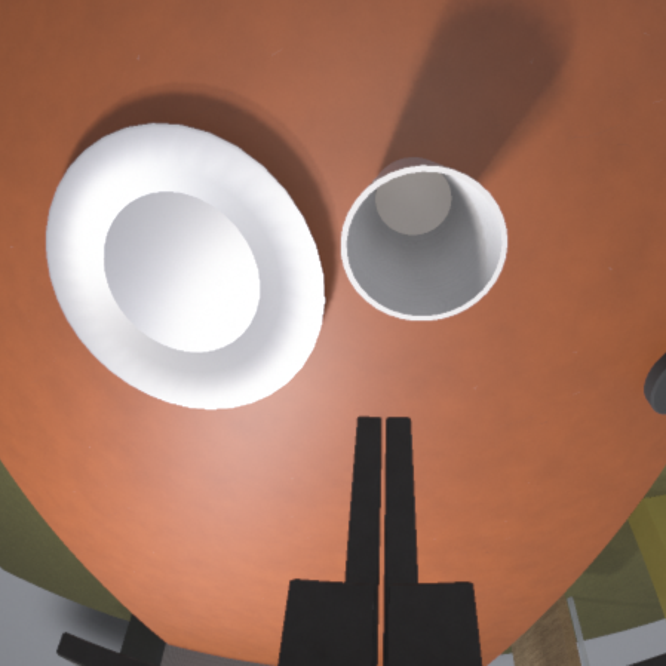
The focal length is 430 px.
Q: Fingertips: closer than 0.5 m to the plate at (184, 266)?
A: yes
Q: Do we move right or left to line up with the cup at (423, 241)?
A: right
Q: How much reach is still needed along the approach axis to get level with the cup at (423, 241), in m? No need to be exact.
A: 0.21 m
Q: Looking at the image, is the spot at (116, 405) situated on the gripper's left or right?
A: left
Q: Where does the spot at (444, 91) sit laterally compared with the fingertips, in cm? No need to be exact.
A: right: 4 cm
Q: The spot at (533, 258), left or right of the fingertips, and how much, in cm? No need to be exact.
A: right: 12 cm
